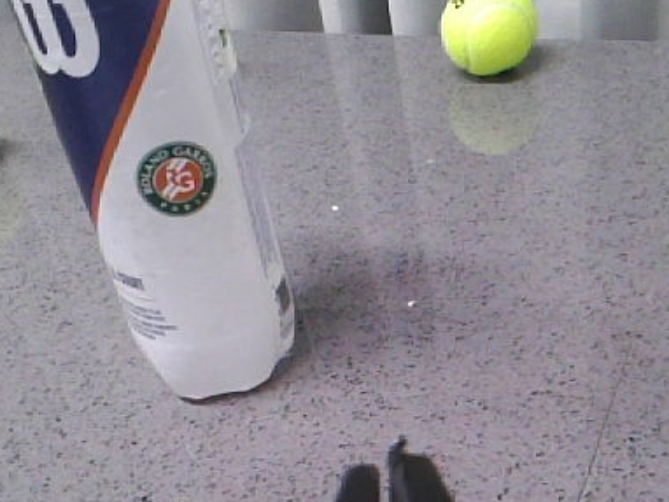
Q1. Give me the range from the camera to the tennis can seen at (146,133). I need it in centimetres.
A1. 30.2 cm

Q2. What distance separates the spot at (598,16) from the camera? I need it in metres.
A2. 0.660 m

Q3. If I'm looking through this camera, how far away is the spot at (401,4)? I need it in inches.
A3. 28.3 in

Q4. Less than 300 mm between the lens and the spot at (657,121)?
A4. nope

